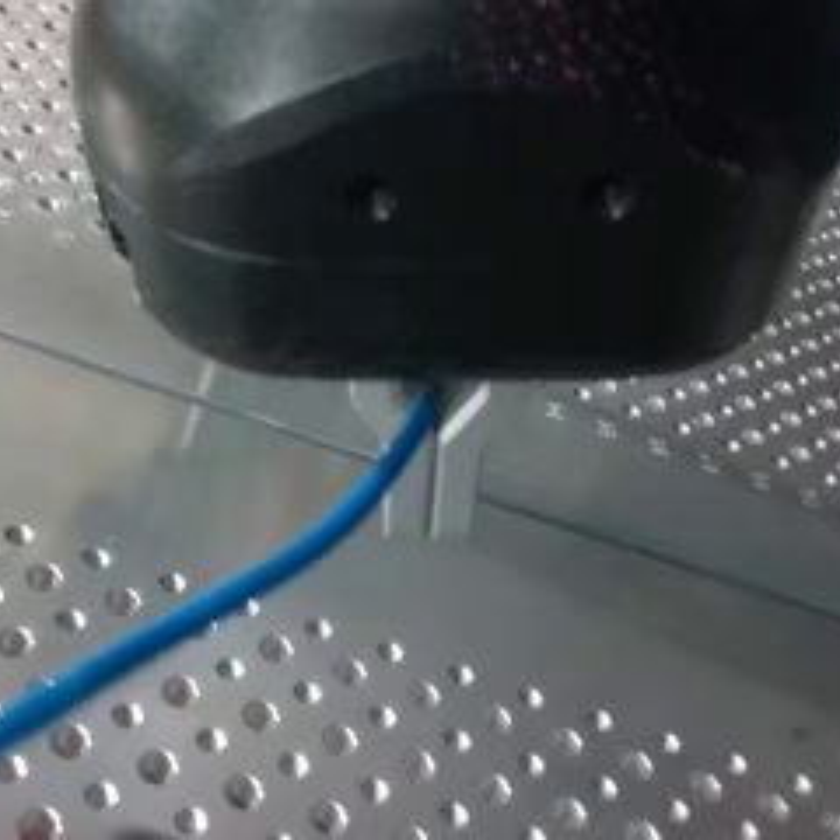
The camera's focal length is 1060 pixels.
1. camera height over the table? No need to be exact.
9 inches
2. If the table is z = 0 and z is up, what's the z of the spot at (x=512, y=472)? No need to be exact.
0 inches
